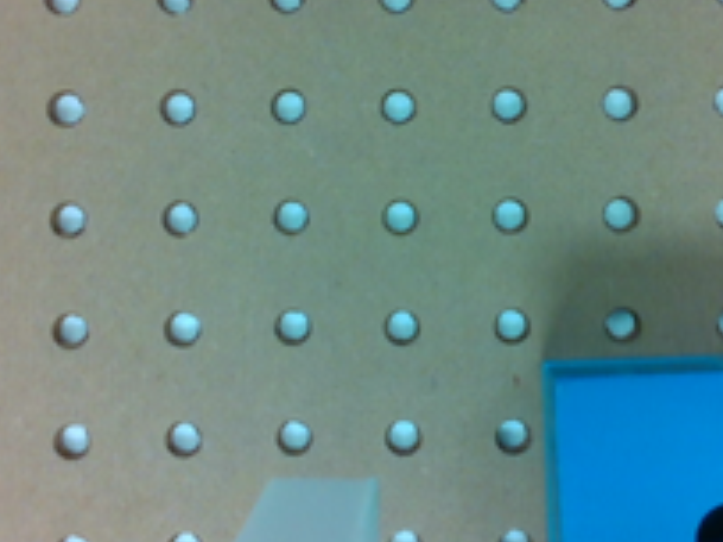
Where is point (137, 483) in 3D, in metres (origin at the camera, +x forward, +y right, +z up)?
(0.257, -0.051, -0.048)

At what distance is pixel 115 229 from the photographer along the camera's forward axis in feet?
0.83

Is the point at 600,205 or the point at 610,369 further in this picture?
the point at 600,205

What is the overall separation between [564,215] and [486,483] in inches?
2.51

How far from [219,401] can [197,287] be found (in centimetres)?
2.7

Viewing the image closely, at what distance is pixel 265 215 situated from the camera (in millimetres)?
252

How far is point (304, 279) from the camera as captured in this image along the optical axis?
0.25 m

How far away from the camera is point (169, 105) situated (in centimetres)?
25.3

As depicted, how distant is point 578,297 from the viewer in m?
0.25

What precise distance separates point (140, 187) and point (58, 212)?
0.064 feet

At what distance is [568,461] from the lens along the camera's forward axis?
0.08 m

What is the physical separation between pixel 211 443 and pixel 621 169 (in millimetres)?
113

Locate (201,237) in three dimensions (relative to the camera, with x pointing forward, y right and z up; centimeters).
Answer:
(25.3, -3.7, 0.8)

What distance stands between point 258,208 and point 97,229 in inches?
1.45

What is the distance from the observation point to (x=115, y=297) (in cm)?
25.5

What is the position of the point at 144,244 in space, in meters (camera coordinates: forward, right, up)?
(0.254, -0.050, 0.006)

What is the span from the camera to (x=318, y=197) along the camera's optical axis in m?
0.25

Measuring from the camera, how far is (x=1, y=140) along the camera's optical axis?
0.838 ft

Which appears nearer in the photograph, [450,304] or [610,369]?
[610,369]

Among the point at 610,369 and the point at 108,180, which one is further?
the point at 108,180

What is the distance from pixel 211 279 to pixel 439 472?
0.07 metres
